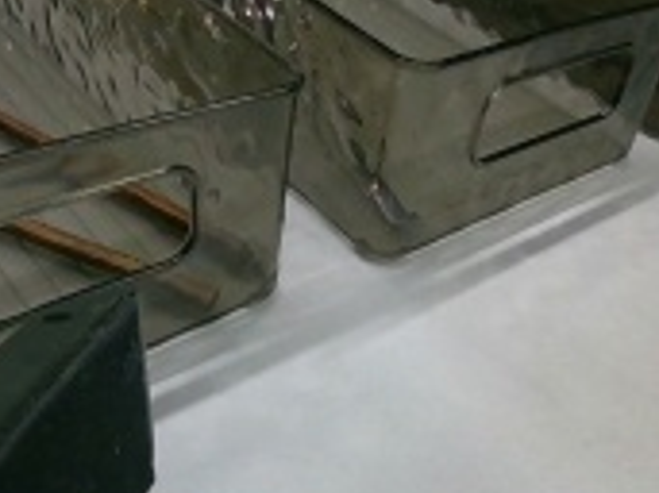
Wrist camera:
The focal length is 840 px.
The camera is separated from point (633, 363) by 10in.
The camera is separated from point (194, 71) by 11in.
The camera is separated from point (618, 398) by 10in.
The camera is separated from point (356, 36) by 10in.
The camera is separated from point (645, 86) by 13in.
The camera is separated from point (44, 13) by 14in.
